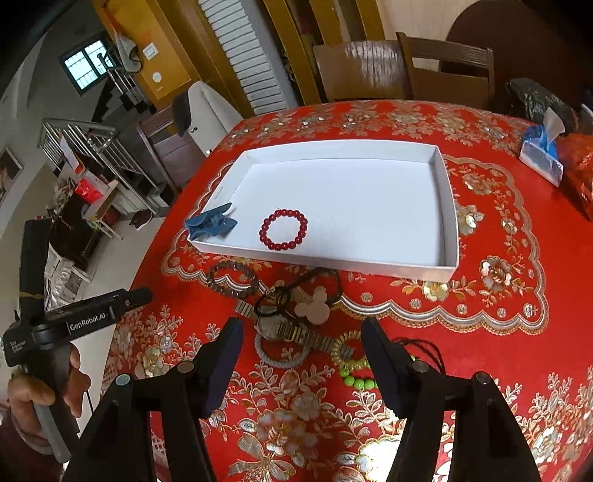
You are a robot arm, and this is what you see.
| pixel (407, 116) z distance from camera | 37 centimeters |
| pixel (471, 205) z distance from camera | 23 centimeters |
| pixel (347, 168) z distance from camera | 32 centimeters |
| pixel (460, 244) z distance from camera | 22 centimeters |
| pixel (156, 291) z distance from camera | 32 centimeters |
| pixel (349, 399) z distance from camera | 18 centimeters |
